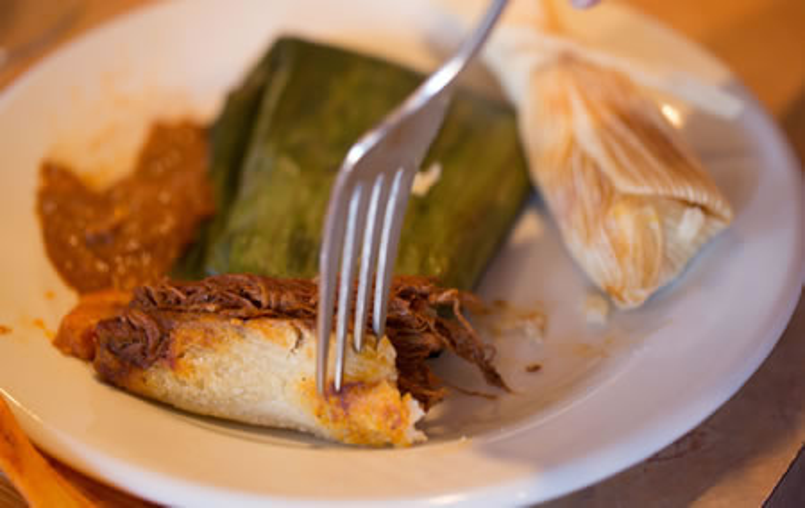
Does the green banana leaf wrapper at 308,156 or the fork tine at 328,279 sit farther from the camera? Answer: the green banana leaf wrapper
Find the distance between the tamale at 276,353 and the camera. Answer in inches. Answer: roughly 12.6 in
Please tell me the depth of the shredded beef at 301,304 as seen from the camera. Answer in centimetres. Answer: roughly 32.5 cm
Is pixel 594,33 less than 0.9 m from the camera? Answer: yep
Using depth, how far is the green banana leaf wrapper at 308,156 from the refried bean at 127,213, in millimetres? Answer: roughly 64 mm
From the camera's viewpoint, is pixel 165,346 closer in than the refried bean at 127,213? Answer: yep
